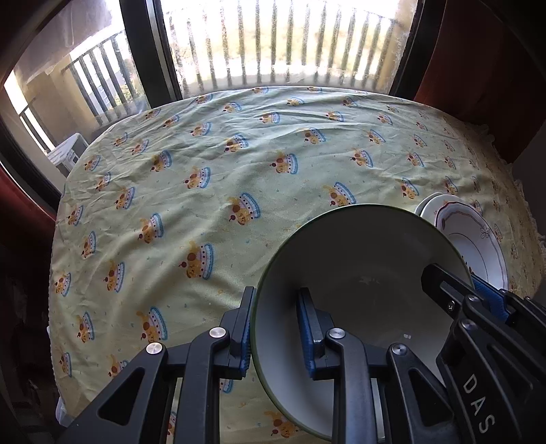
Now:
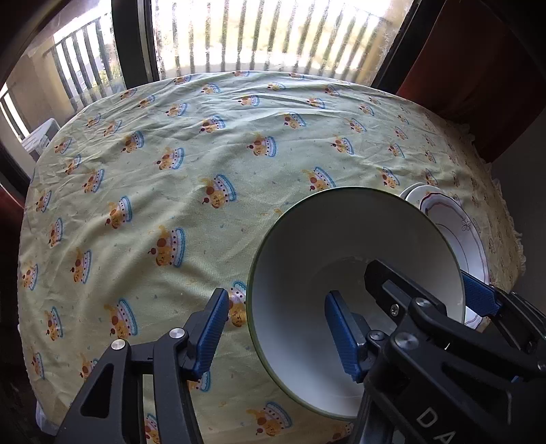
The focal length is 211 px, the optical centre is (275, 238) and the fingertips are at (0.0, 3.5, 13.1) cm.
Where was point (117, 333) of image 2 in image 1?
[147, 337]
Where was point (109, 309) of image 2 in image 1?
[141, 316]
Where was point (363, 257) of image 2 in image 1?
[372, 276]
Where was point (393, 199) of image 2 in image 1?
[404, 214]
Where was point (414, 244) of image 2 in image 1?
[423, 259]
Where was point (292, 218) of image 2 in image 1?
[306, 234]
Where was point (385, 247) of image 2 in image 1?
[395, 262]
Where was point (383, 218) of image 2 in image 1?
[392, 235]
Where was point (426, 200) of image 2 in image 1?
[443, 210]
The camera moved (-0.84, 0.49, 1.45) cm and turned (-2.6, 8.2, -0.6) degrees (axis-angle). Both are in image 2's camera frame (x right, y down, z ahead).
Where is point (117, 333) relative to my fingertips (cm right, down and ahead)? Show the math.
Match in image 1: (147, 337)
Lens distortion: too large to triangulate
Depth by eye ≈ 14.2 cm
Right of the camera ≈ -14.9 cm
Down from the camera ≈ 9.0 cm
Offset = (right, down, depth) − fingertips = (-14.9, 9.0, 14.2) − (0.0, 3.5, 13.1) = (-14.9, 5.5, 1.1) cm
If I closed now, would that point be between the fingertips? no
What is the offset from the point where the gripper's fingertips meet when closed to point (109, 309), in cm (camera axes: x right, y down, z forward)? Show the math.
Match in image 1: (141, 316)
Lens distortion: too large to triangulate
Depth by eye ≈ 14.7 cm
Right of the camera ≈ -15.9 cm
Down from the camera ≈ 6.8 cm
Offset = (right, down, depth) − fingertips = (-15.9, 6.8, 14.7) − (0.0, 3.5, 13.1) = (-15.9, 3.3, 1.6) cm
If I closed now, would that point be between the fingertips? no
